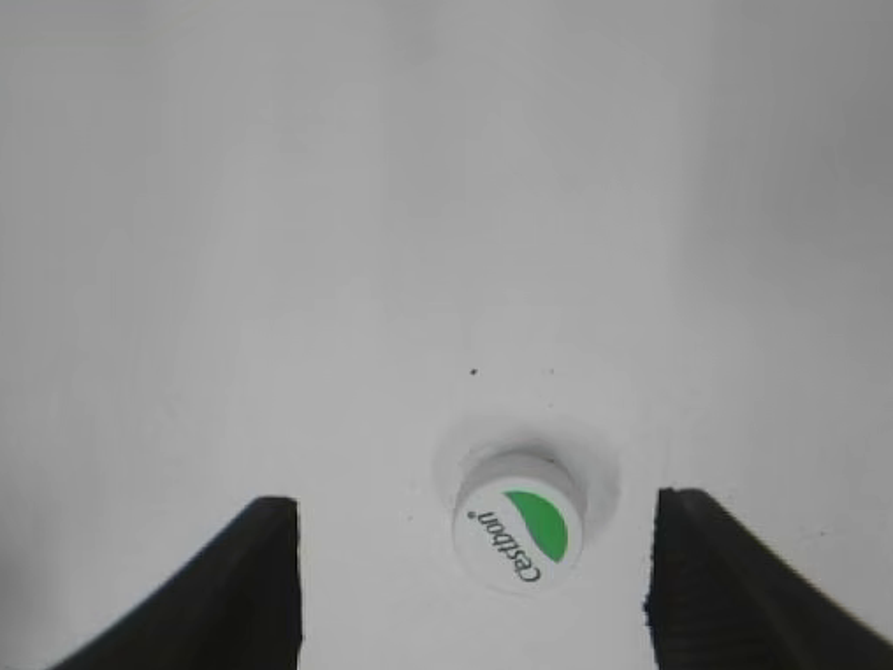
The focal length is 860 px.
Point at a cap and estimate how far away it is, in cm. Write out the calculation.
Location: (515, 531)
Opposite edges: (520, 449), (520, 593)
Size in pixels = 593 - 449 = 144 px
Actual size ≈ 3.4 cm
Distance = focal length × actual size / size in pixels = 860 × 3.4 / 144 = 20.3 cm
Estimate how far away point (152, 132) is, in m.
0.192
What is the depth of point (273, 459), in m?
0.215
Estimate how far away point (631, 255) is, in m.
0.191
